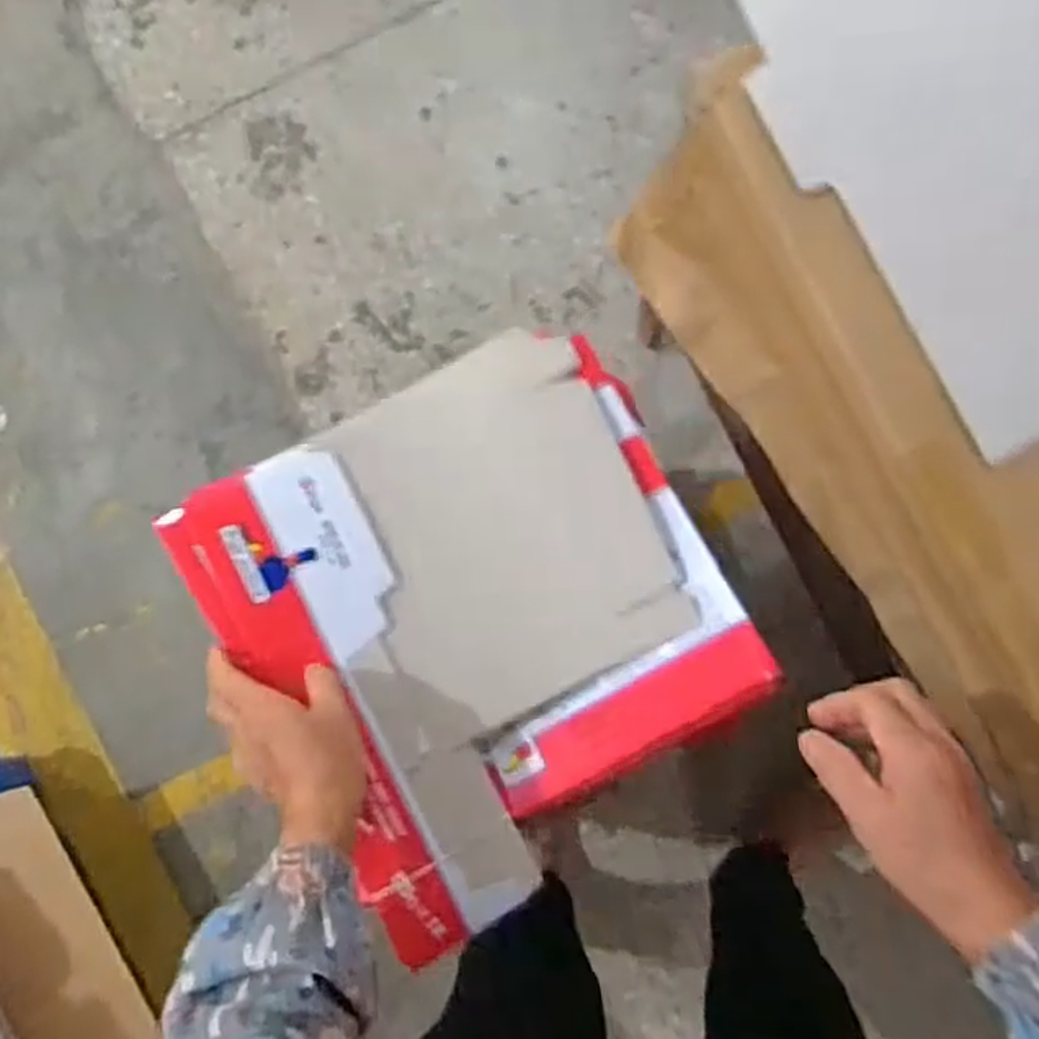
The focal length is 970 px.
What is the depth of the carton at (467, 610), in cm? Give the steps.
Opposite edges: (282, 452), (532, 893)
Physical span ≈ 35.3 cm
Span in the image = √((532 − 282)² + (893 − 452)²) = 507 px
Depth = focal length × physical span ÷ span in the image = 970 × 35.3 ÷ 507 = 67.5 cm
